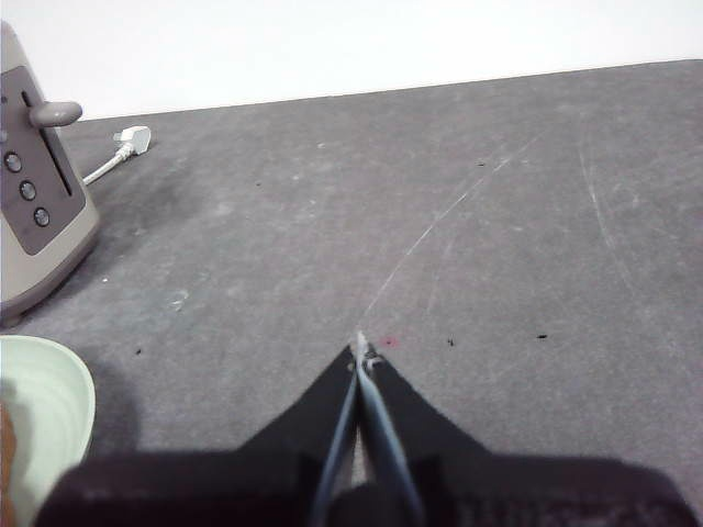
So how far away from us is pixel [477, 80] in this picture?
Estimated at 0.720 metres.
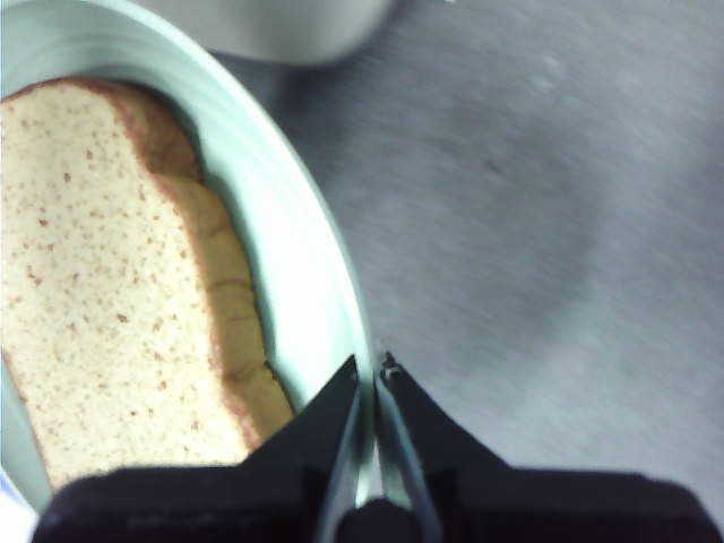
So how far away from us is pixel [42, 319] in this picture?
Estimated at 0.187 metres.
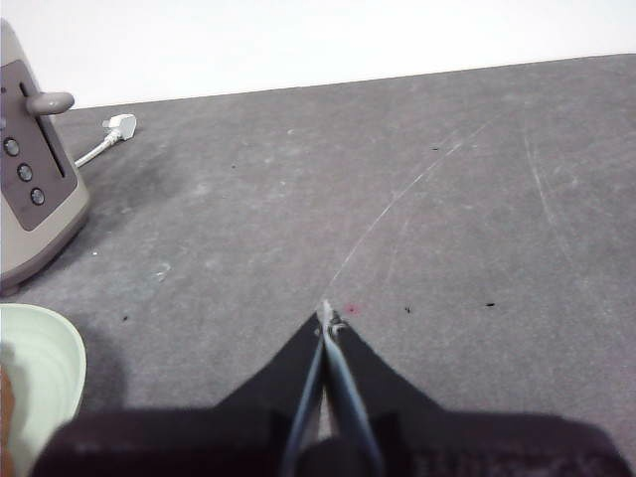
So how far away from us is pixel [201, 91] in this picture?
Estimated at 0.762 metres.
